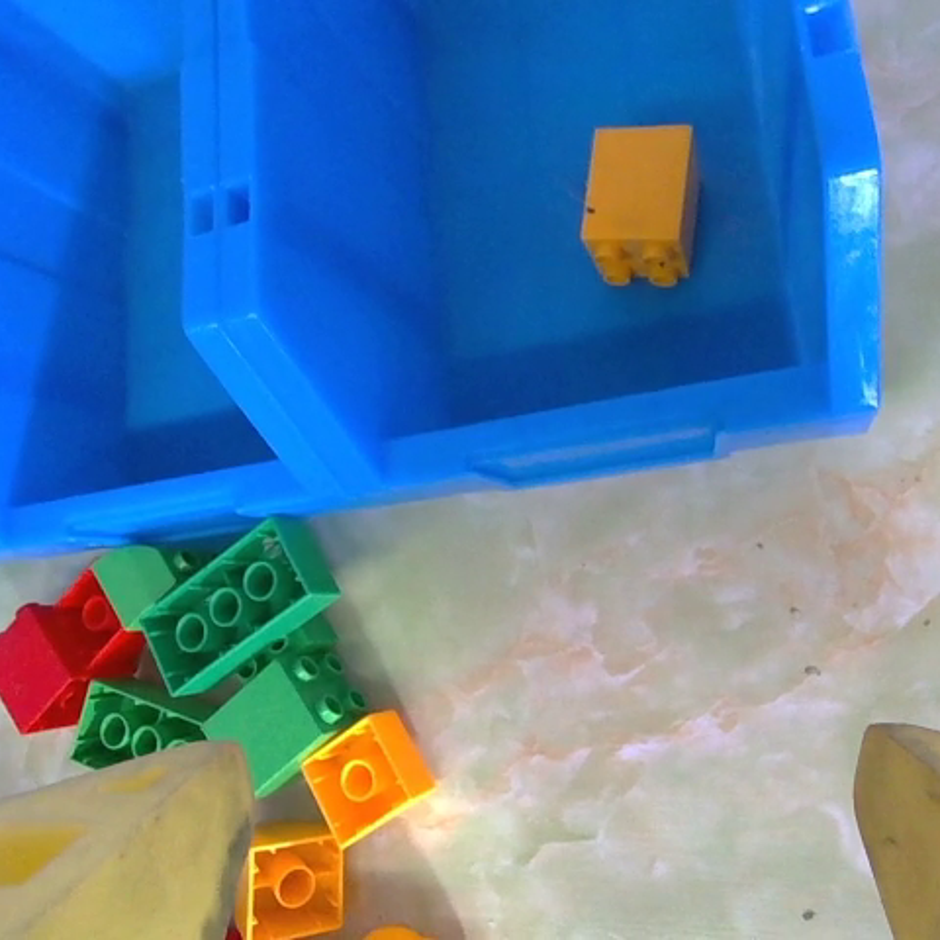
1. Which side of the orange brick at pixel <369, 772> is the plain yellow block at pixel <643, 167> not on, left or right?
left
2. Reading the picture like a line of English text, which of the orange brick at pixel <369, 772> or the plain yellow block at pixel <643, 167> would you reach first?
the orange brick
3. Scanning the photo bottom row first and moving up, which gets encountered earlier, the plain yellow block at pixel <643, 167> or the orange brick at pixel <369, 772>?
the orange brick
